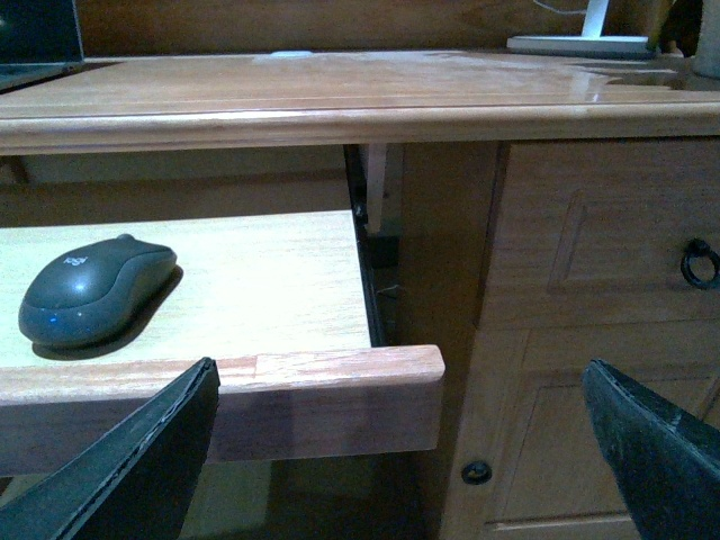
point (47,295) range from camera	21 cm
point (188,331) depth (from camera)	23 cm
farther from camera (point (110,491) vs point (78,47))	point (78,47)
point (62,480) depth value	6 cm
sensor-to-point (163,349) distance	22 cm
point (110,491) to point (78,47) straight line	71 cm
point (667,479) depth (from camera)	8 cm
